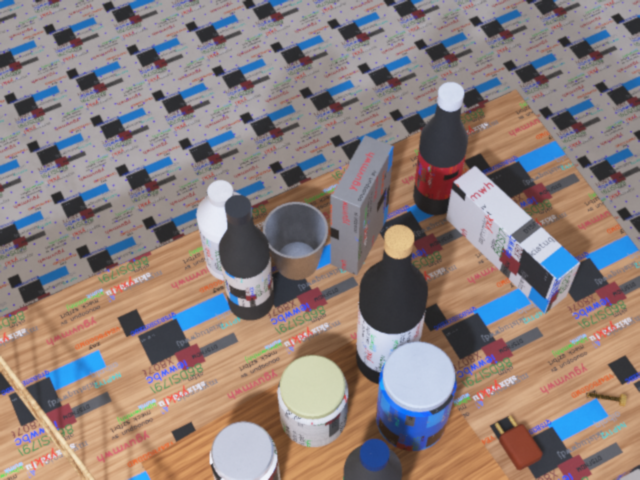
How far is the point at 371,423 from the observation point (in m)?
1.33

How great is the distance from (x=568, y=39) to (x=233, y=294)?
64.87 inches

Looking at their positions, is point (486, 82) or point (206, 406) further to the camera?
point (486, 82)

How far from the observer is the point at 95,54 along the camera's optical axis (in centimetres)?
270.9

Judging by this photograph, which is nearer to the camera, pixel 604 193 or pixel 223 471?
pixel 223 471

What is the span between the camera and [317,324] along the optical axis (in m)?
1.40

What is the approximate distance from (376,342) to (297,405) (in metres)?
0.12

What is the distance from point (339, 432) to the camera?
1.31 metres

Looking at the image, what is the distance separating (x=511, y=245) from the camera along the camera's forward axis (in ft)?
4.48

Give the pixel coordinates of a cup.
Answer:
[296, 238]

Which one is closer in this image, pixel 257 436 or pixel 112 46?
pixel 257 436

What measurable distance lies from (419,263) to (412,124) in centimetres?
119.7

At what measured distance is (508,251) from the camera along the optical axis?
1383mm

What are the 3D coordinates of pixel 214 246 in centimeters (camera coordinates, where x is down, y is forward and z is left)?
(0.8, 135.5, 13.0)

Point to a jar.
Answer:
(313,401)

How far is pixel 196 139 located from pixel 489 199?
1.31 m

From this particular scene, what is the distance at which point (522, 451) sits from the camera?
4.239 feet

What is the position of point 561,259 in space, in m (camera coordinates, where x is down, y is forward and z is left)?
(0.024, 1.337, -0.294)

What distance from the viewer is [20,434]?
1330 mm
